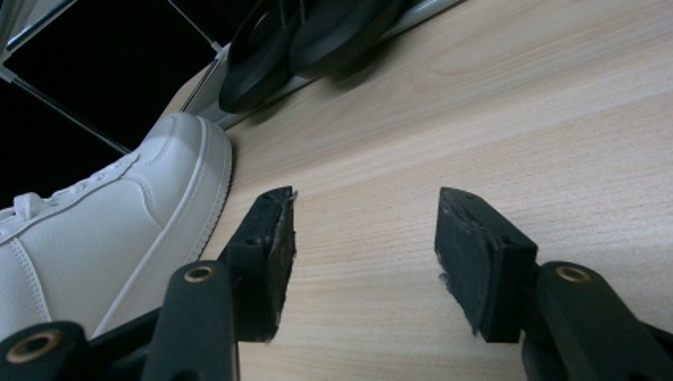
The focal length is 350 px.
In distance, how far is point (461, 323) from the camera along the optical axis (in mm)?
108

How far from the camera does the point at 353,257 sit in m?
0.152

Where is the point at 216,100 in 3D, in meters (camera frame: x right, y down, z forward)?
(-0.149, -0.114, 0.432)

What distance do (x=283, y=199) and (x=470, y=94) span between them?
0.372 feet

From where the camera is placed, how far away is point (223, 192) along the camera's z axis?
0.872ft

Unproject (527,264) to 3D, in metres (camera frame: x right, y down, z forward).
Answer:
(0.038, 0.014, 0.068)

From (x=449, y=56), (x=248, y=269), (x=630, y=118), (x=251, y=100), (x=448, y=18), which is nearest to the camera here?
(x=248, y=269)

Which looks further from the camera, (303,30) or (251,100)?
(251,100)

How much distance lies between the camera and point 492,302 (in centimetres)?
7.1

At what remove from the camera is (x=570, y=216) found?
106mm

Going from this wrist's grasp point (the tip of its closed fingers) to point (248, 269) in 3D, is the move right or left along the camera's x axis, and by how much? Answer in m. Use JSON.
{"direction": "left", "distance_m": 0.027}

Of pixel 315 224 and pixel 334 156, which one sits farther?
pixel 334 156

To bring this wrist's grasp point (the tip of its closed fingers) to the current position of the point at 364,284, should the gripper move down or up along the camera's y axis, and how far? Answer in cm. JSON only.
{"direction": "down", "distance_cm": 3.0}

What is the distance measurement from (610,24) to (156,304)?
0.896 ft

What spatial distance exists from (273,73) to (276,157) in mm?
74

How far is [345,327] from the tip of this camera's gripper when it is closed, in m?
0.051

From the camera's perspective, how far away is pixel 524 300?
70mm

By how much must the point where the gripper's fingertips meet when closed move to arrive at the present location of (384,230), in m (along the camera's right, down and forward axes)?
(0.012, 0.009, 0.037)

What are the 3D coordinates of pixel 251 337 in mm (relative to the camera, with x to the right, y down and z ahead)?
(-18, 32, 76)

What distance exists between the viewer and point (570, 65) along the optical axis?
5.33 inches

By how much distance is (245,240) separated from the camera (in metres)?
0.074

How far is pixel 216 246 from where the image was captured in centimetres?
23.6

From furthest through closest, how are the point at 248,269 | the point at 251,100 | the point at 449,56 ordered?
the point at 251,100 > the point at 449,56 > the point at 248,269

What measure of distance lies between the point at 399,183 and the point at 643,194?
85 millimetres

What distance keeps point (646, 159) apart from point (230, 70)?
32.5 cm

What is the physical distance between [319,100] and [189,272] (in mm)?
208
